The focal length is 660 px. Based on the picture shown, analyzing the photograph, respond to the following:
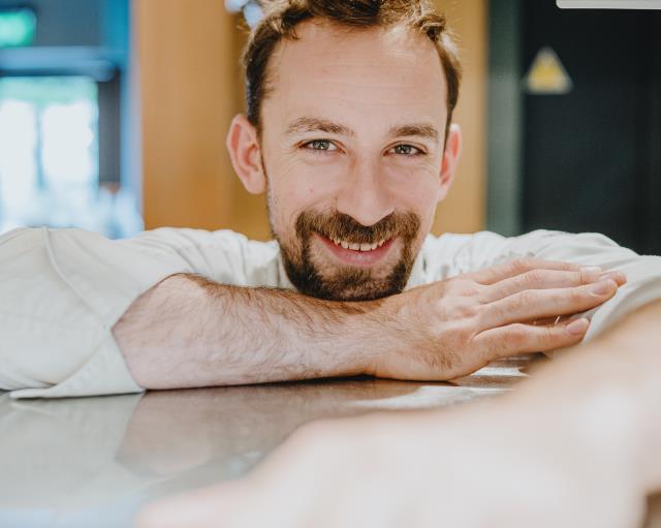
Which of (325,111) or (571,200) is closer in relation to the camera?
(325,111)

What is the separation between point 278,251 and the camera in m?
1.27

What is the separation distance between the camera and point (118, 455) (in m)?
0.49

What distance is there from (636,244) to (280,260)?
287 centimetres

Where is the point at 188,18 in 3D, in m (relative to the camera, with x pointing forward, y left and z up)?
(3.09, 0.67, 1.16)

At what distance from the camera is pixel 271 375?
30.0 inches

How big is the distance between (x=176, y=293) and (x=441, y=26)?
2.58 ft

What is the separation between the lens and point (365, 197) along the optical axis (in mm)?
1084

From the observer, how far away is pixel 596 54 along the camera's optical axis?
355cm

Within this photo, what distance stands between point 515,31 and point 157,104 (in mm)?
1822

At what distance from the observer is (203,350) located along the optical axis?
2.49 feet

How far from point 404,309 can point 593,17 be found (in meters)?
3.35

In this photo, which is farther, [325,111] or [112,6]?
[112,6]

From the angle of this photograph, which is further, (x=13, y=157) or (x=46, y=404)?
(x=13, y=157)

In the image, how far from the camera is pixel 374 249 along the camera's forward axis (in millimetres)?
1141

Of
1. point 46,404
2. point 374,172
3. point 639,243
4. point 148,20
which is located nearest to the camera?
point 46,404

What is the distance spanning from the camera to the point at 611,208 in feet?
11.6

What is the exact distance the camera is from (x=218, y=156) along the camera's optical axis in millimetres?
3223

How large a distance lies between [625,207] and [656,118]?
50 centimetres

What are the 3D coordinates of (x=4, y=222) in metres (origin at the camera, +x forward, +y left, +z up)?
(3.68, 1.83, 0.23)

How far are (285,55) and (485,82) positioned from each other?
7.63 ft

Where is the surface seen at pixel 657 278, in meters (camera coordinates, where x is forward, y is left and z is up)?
(0.69, -0.35, -0.02)

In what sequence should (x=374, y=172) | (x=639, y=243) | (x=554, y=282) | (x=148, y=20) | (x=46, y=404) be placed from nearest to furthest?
(x=46, y=404)
(x=554, y=282)
(x=374, y=172)
(x=148, y=20)
(x=639, y=243)
